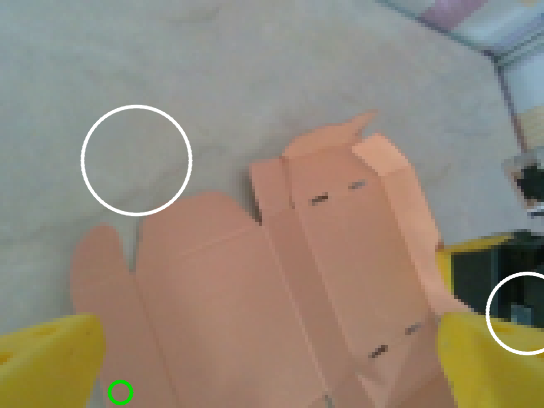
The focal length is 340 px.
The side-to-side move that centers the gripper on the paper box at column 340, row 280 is six centimetres to the right.
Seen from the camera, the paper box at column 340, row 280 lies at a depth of twenty-nine centimetres.
